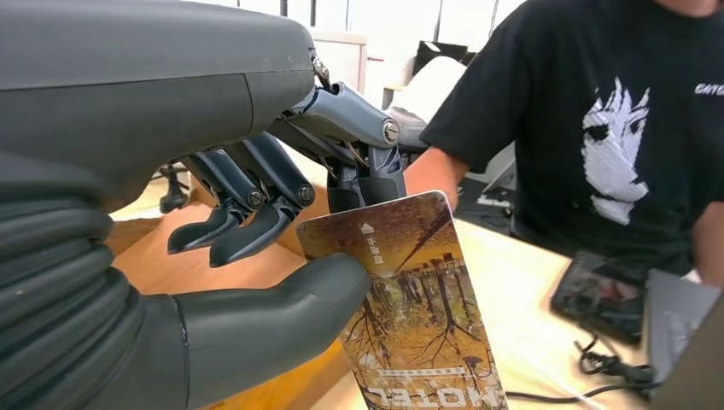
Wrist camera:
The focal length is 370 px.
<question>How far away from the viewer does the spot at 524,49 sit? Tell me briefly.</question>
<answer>From the lens, the spot at 524,49 is about 46.9cm away.</answer>
